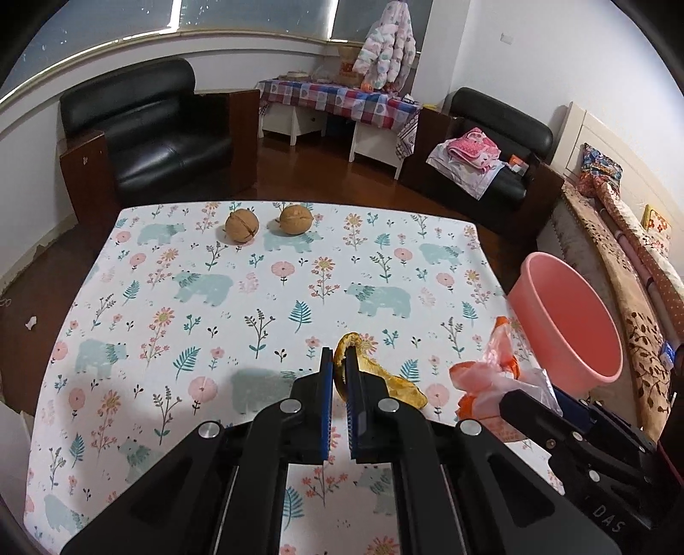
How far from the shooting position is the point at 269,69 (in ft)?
4.918

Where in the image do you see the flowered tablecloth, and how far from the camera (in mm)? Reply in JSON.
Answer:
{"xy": [205, 308], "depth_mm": 211}

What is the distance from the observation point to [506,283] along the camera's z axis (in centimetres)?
107.5

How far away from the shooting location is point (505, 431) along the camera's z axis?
114mm

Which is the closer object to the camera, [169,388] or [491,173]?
[169,388]

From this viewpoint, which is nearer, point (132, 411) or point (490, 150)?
point (132, 411)

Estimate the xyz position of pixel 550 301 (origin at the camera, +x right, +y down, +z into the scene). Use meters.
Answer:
(0.363, 0.021, 0.347)

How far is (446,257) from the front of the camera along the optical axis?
311 mm

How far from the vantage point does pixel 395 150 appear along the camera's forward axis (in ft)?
4.866

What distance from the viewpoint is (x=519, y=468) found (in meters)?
0.042

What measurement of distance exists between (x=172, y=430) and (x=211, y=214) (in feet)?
0.811

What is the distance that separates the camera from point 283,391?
0.178m

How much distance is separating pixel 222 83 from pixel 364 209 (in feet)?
6.055

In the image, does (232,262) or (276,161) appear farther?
(276,161)

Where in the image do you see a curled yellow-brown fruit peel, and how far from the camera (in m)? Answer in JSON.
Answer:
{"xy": [398, 384], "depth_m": 0.135}

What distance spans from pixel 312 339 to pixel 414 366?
88 millimetres

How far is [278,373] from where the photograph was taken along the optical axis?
0.612 feet

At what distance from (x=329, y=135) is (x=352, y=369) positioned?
7.880 feet

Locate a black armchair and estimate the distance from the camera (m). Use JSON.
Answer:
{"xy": [157, 132], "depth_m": 0.895}

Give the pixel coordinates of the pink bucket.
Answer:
(568, 324)

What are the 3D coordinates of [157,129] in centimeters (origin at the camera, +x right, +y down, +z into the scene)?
(-90.0, -79.0, 88.3)
